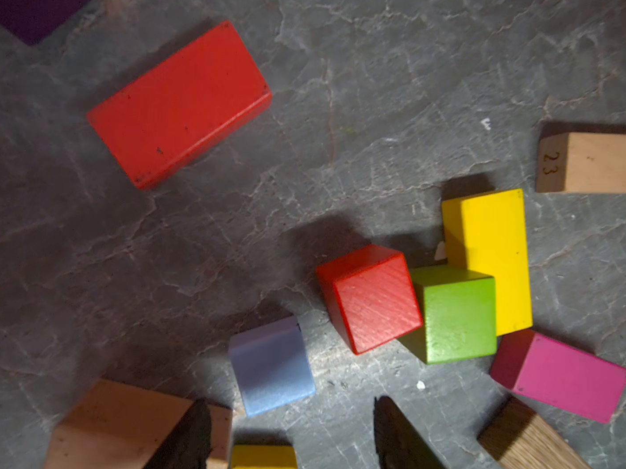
move to the red cube near (372, 298) in tool frame (m; positive means right and down and forward): (0.029, -0.022, 0.027)
